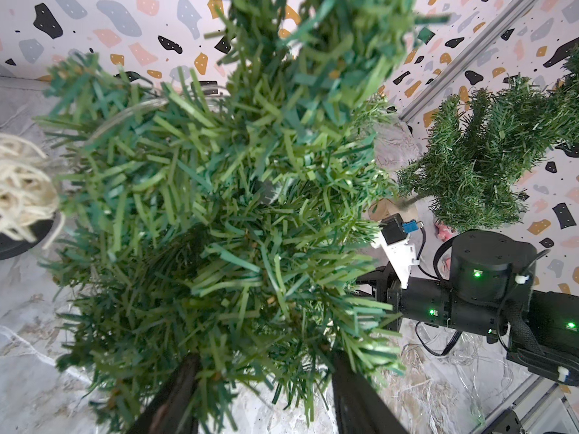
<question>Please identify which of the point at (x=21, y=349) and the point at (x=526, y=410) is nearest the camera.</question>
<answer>The point at (x=21, y=349) is the nearer one.</answer>
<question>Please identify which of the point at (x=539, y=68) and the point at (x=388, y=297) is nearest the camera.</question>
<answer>The point at (x=388, y=297) is the nearer one.</answer>
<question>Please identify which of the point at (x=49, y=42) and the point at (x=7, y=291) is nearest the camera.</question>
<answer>The point at (x=7, y=291) is the nearer one.</answer>
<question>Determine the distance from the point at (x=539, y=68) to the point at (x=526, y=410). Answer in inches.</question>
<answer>Around 28 inches, point to point.</answer>
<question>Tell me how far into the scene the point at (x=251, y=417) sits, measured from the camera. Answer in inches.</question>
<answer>That's 13 inches.</answer>
